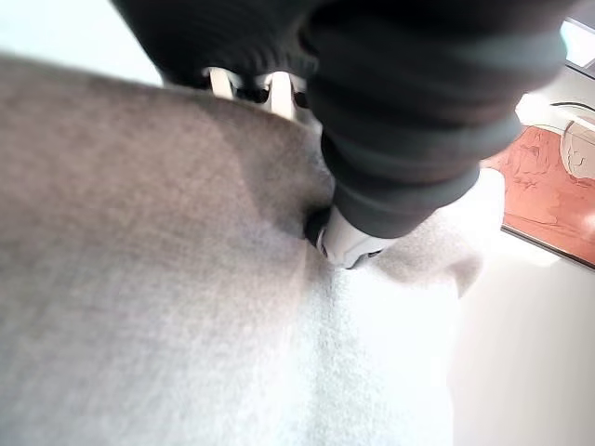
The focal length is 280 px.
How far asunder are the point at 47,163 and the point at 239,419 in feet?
0.339

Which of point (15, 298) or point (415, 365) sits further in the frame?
point (415, 365)

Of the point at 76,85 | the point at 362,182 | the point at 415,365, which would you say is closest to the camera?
the point at 362,182

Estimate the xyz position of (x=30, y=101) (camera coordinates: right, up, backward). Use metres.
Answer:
(-0.088, 0.041, -0.089)

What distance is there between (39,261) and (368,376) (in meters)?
0.121

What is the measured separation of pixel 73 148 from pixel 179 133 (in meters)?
0.033

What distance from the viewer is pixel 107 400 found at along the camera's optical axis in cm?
7.9

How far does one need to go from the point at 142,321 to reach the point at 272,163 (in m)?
0.070

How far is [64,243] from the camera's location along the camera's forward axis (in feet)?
0.288

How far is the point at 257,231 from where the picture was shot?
109 millimetres

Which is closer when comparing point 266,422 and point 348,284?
point 266,422

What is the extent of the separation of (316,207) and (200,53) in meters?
0.065

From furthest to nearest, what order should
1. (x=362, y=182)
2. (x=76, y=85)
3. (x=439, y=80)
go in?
(x=76, y=85)
(x=362, y=182)
(x=439, y=80)

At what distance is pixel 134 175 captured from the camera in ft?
0.316

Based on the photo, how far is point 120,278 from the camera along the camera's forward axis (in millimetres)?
88

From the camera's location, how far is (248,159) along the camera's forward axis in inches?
4.33

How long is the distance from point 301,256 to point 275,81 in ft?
0.402

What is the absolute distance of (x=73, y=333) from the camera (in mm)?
82

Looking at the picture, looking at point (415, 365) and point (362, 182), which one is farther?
point (415, 365)

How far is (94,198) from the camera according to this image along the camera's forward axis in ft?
0.302

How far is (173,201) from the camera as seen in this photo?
3.87 inches

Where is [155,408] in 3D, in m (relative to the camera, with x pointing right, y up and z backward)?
(-0.044, -0.052, -0.083)

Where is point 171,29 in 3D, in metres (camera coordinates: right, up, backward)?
(-0.030, 0.046, -0.064)
